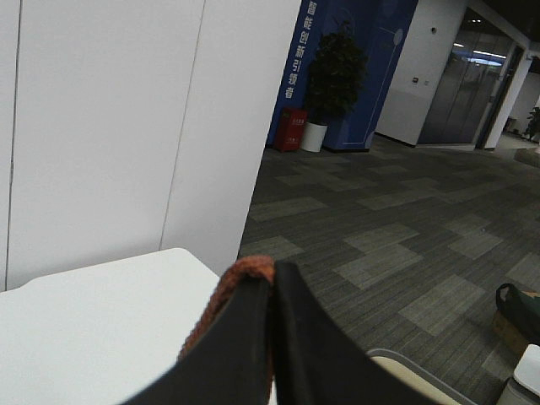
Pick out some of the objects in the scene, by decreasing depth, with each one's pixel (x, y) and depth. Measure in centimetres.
- green potted plant: [533, 128], 797.5 cm
- white plant pot: [313, 136], 589.0 cm
- green potted plant: [337, 72], 554.7 cm
- black bag: [521, 309], 245.2 cm

